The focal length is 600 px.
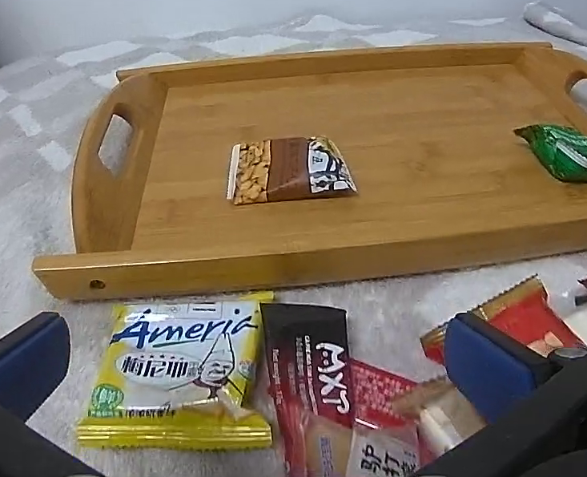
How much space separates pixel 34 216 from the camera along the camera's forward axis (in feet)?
1.16

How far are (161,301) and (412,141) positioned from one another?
19.4 centimetres

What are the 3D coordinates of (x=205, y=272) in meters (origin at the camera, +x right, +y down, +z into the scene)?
(-0.041, 0.016, 0.276)

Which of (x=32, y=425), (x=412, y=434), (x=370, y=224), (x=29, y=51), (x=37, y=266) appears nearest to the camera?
(x=412, y=434)

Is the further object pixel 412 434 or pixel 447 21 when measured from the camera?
pixel 447 21

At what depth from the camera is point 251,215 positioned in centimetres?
32.6

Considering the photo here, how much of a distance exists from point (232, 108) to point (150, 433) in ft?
0.91

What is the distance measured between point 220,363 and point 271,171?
137 mm

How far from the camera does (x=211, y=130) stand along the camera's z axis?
408 mm

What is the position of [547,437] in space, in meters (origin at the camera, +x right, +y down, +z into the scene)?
(0.036, 0.028, 0.075)

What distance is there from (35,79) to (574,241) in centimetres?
53.6

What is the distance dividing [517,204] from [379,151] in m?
0.10

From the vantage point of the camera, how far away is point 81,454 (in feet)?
0.74

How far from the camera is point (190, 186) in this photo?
13.89 inches

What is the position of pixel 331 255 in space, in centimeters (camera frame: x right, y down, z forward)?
(1.8, 0.8, 27.6)

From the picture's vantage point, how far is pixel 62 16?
0.69 meters

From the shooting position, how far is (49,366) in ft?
0.41

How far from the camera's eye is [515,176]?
1.125 ft

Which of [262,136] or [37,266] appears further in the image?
[262,136]

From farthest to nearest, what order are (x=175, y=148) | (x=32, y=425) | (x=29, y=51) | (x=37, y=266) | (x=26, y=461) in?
(x=29, y=51)
(x=175, y=148)
(x=37, y=266)
(x=32, y=425)
(x=26, y=461)

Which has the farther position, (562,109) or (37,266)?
(562,109)

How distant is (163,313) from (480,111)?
0.905 feet

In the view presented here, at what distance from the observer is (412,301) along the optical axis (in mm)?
282
